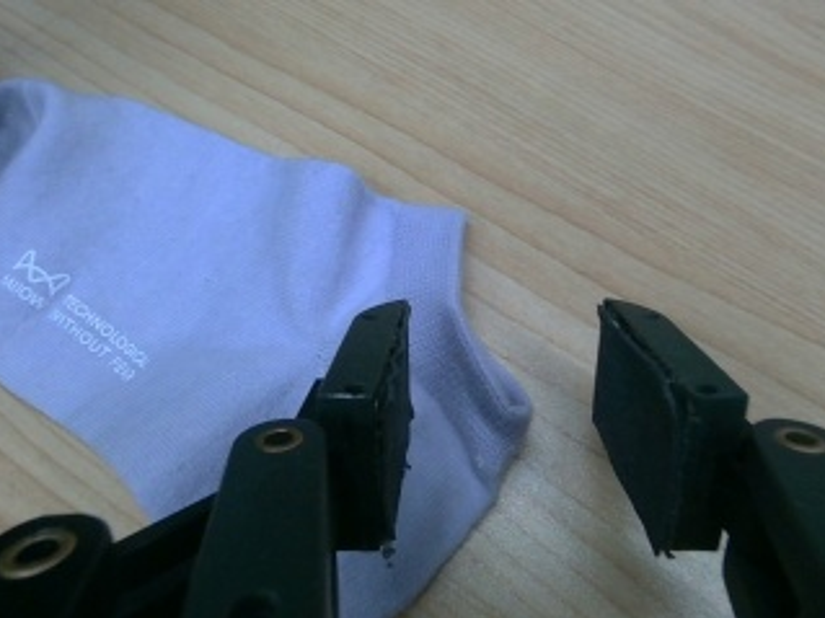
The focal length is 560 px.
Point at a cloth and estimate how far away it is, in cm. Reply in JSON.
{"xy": [151, 265], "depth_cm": 13.7}
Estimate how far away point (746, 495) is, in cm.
6.7
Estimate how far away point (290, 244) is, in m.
0.128
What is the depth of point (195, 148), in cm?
15.6
